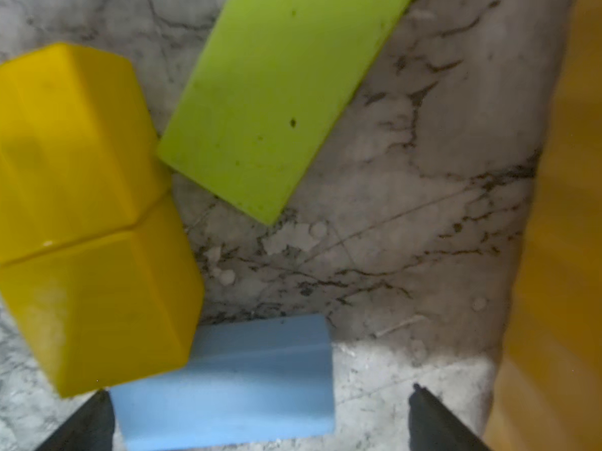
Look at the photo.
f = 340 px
Find the gripper displacement, left-right and up-down in the camera view, that aligns it with the blue brick. Use millimeters. No need to be exact. Don't use digits.
Left: ten millimetres / up: nine millimetres

